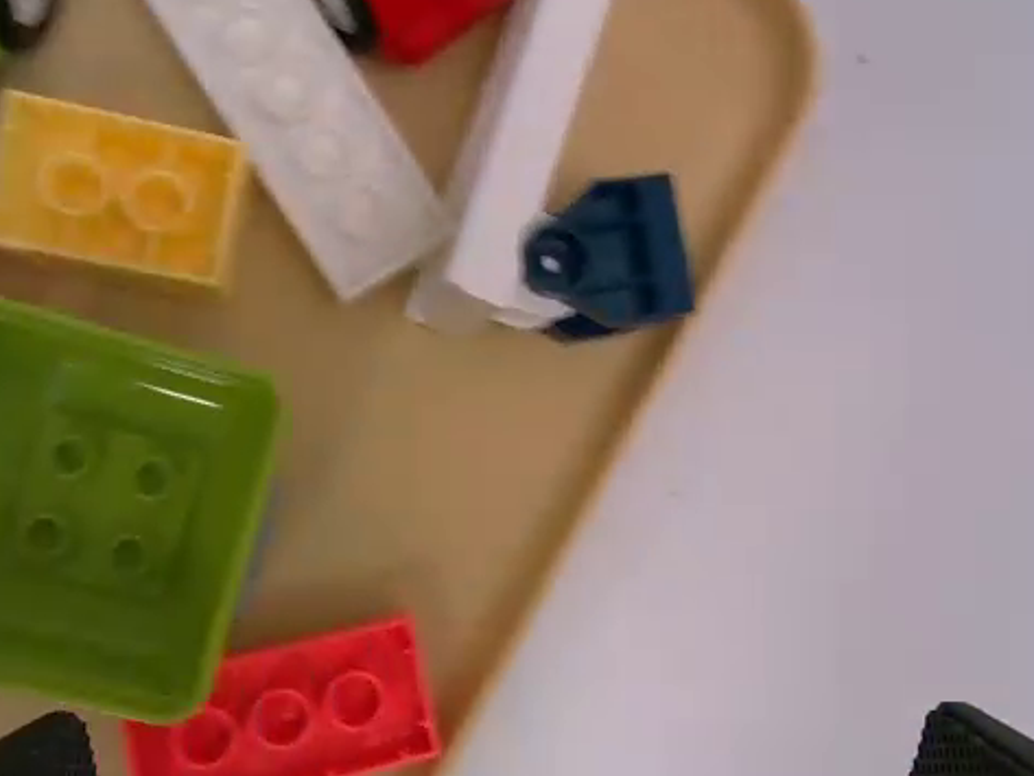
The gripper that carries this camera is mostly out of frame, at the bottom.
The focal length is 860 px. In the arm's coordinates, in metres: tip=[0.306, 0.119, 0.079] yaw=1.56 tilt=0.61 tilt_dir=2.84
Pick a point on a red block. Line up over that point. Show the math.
Red block: at (285, 720)
Going straight down, the gripper lands at: (422, 658)
Error right in the image ≈ -0.030 m
Error up in the image ≈ -0.012 m
Image right, in the arm's axes = (cos(yaw), sin(yaw)) = (cos(1.56), sin(1.56)) = (0.011, 1.000)
Image up, in the arm's axes = (-sin(yaw), cos(yaw)) = (-1.000, 0.011)
Move = error right × image right + error up × image up = -0.030 × (0.011, 1.000) + (-0.012) × (-1.000, 0.011) = (0.012, -0.030) m
New position = tip + move = (0.306, 0.119) + (0.012, -0.030) = (0.318, 0.089) m
Length of the move = √(0.012² + (-0.030)²) = 0.032 m
Already lined up (within 0.02 m)? 0.032 ≥ 0.02, so no
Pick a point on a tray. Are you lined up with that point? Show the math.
Tray: at (388, 418)
Going straight down, the gripper lands at: (422, 658)
Error right in the image ≈ -0.008 m
Error up in the image ≈ 0.056 m
Image right, in the arm's axes = (cos(yaw), sin(yaw)) = (cos(1.56), sin(1.56)) = (0.011, 1.000)
Image up, in the arm's axes = (-sin(yaw), cos(yaw)) = (-1.000, 0.011)
Move = error right × image right + error up × image up = -0.008 × (0.011, 1.000) + 0.056 × (-1.000, 0.011) = (-0.056, -0.007) m
New position = tip + move = (0.306, 0.119) + (-0.056, -0.007) = (0.250, 0.112) m
Length of the move = √((-0.056)² + (-0.007)²) = 0.056 m
Lined up (within 0.02 m)? 0.056 ≥ 0.02, so no
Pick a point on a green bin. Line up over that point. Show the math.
Green bin: at (49, 506)
Going straight down, the gripper lands at: (422, 658)
Error right in the image ≈ -0.072 m
Error up in the image ≈ 0.032 m
Image right, in the arm's axes = (cos(yaw), sin(yaw)) = (cos(1.56), sin(1.56)) = (0.011, 1.000)
Image up, in the arm's axes = (-sin(yaw), cos(yaw)) = (-1.000, 0.011)
Move = error right × image right + error up × image up = -0.072 × (0.011, 1.000) + 0.032 × (-1.000, 0.011) = (-0.033, -0.072) m
New position = tip + move = (0.306, 0.119) + (-0.033, -0.072) = (0.273, 0.047) m
Length of the move = √((-0.033)² + (-0.072)²) = 0.079 m
Already lined up (within 0.02 m)? 0.079 ≥ 0.02, so no
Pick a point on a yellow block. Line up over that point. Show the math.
Yellow block: at (114, 191)
Going straight down, the gripper lands at: (422, 658)
Error right in the image ≈ -0.066 m
Error up in the image ≈ 0.098 m
Image right, in the arm's axes = (cos(yaw), sin(yaw)) = (cos(1.56), sin(1.56)) = (0.011, 1.000)
Image up, in the arm's axes = (-sin(yaw), cos(yaw)) = (-1.000, 0.011)
Move = error right × image right + error up × image up = -0.066 × (0.011, 1.000) + 0.098 × (-1.000, 0.011) = (-0.099, -0.065) m
New position = tip + move = (0.306, 0.119) + (-0.099, -0.065) = (0.207, 0.054) m
Length of the move = √((-0.099)² + (-0.065)²) = 0.118 m
Already lined up (within 0.02 m)? 0.118 ≥ 0.02, so no
